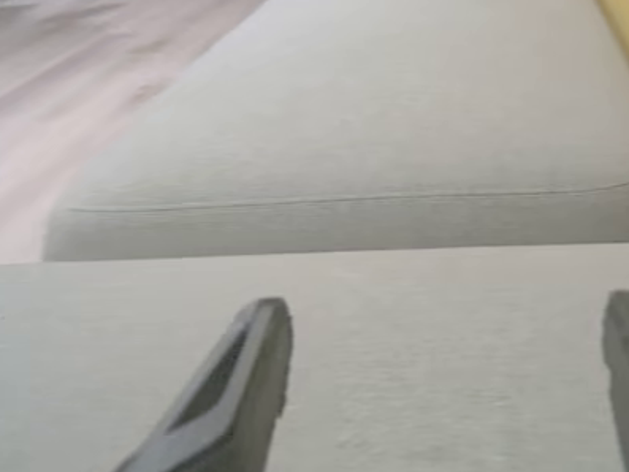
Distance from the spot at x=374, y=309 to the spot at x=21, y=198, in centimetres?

Straight line: 140 cm.

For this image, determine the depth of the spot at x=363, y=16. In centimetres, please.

Somewhere near 101 cm.

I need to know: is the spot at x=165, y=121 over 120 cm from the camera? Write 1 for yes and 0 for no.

0

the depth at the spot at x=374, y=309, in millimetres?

Around 390 mm.

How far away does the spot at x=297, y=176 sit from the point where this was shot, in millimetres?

About 651 mm from the camera.

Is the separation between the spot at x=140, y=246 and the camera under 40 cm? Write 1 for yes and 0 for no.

0

